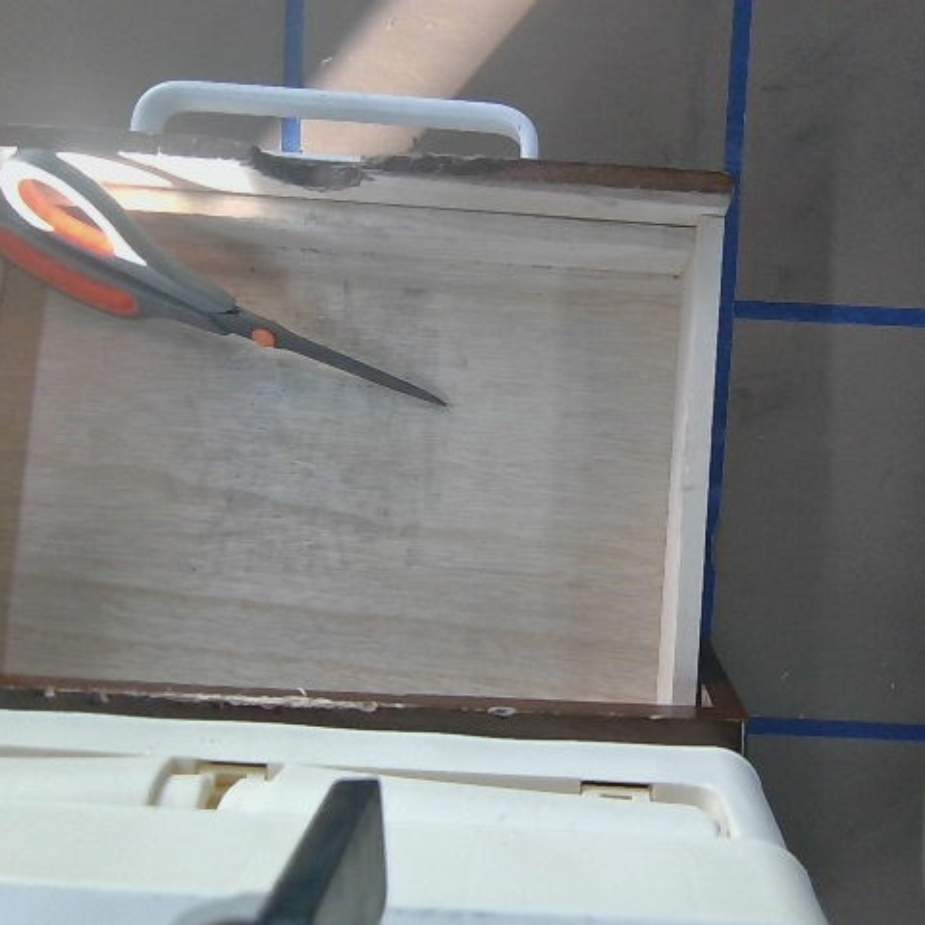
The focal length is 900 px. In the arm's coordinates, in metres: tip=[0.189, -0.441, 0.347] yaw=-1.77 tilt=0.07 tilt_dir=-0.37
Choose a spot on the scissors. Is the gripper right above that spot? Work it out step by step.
Scissors: at (62, 230)
Where the gripper would land: (609, 583)
Error right in the picture ~ -0.210 m
Error up in the picture ~ 0.149 m
Picture right, in the arm's axes = (cos(yaw), sin(yaw)) = (cos(-1.77), sin(-1.77)) = (-0.198, -0.980)
Picture up, in the arm's axes = (-sin(yaw), cos(yaw)) = (0.980, -0.198)
Move = error right * picture right + error up * picture up = -0.210 * (-0.198, -0.980) + 0.149 * (0.980, -0.198) = (0.188, 0.176) m
Goal = tip + move = (0.189, -0.441) + (0.188, 0.176) = (0.377, -0.265) m
Distance to move = sqrt(0.188**2 + 0.176**2) = 0.258 m
Lined up (within 0.02 m)? 0.258 >= 0.02, so no
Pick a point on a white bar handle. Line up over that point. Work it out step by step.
White bar handle: at (168, 97)
Where the gripper would land: (609, 583)
Error right in the picture ~ -0.173 m
Error up in the picture ~ 0.205 m
Picture right, in the arm's axes = (cos(yaw), sin(yaw)) = (cos(-1.77), sin(-1.77)) = (-0.198, -0.980)
Picture up, in the arm's axes = (-sin(yaw), cos(yaw)) = (0.980, -0.198)
Move = error right * picture right + error up * picture up = -0.173 * (-0.198, -0.980) + 0.205 * (0.980, -0.198) = (0.235, 0.129) m
Goal = tip + move = (0.189, -0.441) + (0.235, 0.129) = (0.424, -0.312) m
Distance to move = sqrt(0.235**2 + 0.129**2) = 0.268 m
Lined up already (within 0.02 m)? 0.268 >= 0.02, so no
